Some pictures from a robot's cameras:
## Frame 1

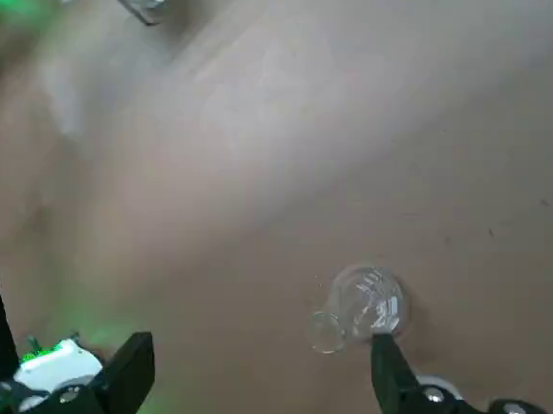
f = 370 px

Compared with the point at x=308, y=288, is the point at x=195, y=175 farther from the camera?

yes

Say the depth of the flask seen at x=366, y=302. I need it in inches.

17.1

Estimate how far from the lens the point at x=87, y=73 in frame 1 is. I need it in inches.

26.9

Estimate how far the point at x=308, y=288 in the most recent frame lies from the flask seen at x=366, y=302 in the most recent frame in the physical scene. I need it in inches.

2.9

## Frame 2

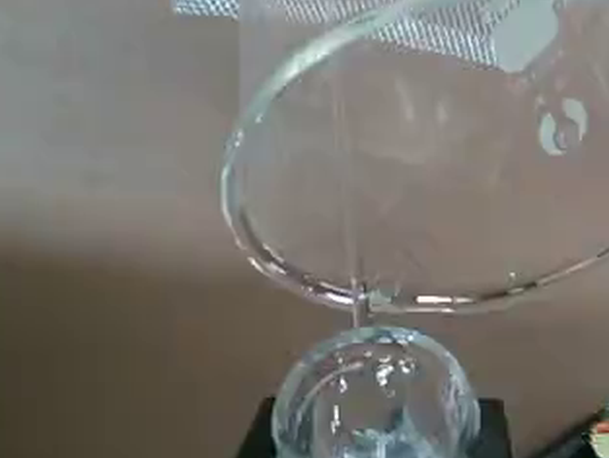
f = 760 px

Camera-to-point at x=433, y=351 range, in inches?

5.6

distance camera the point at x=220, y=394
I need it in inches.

31.3

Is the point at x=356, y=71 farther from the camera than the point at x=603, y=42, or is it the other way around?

point at x=356, y=71

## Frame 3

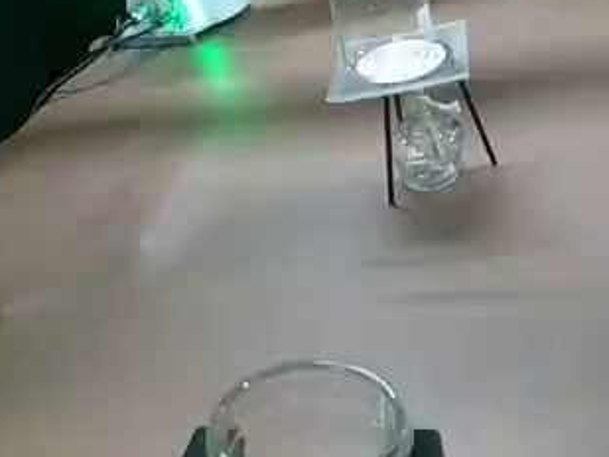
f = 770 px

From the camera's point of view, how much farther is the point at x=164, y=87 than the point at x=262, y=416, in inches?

38.2

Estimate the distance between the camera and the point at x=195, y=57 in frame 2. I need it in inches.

17.0

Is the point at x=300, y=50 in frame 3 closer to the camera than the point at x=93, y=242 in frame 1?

no

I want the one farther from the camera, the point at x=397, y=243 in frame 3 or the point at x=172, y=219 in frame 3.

point at x=172, y=219 in frame 3

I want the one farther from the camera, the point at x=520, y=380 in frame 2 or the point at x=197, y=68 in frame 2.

point at x=520, y=380 in frame 2

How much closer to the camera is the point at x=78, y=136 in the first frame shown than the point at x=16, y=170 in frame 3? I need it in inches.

13.4

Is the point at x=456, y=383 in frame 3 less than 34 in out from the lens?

yes

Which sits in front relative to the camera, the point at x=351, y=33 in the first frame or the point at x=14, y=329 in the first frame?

point at x=351, y=33 in the first frame

